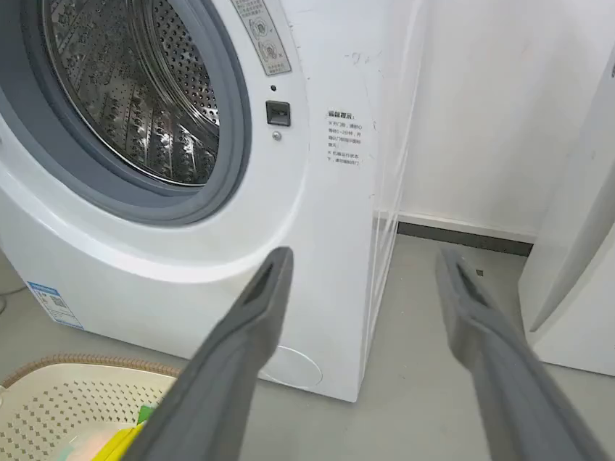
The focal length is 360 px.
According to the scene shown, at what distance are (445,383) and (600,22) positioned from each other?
2.276ft

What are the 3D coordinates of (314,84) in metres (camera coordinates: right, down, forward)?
(0.006, -0.119, 0.293)

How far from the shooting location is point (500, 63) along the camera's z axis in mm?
641

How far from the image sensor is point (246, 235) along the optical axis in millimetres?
447

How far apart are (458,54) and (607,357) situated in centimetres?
62.4

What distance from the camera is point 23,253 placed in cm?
61.8

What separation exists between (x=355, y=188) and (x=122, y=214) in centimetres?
33.7

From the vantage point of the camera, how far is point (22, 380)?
51.5 cm

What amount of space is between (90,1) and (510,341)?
84.0 centimetres

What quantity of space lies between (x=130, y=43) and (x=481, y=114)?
719 mm

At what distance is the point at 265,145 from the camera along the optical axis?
0.366 meters

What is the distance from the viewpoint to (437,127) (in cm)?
76.1

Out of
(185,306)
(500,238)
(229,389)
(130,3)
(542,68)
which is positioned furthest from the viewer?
(500,238)

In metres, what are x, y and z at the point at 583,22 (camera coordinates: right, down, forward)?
(0.478, -0.366, 0.554)

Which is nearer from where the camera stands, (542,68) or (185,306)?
(185,306)

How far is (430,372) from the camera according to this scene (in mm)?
634

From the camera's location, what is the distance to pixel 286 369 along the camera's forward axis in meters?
0.568

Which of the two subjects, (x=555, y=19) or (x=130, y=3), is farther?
(x=130, y=3)

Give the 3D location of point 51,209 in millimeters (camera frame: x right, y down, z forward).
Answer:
(-364, -29, 553)

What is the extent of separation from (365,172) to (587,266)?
436mm

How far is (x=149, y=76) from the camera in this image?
0.793 meters

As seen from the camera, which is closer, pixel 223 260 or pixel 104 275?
pixel 223 260

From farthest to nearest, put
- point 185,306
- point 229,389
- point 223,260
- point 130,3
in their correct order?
point 130,3 > point 185,306 > point 223,260 > point 229,389
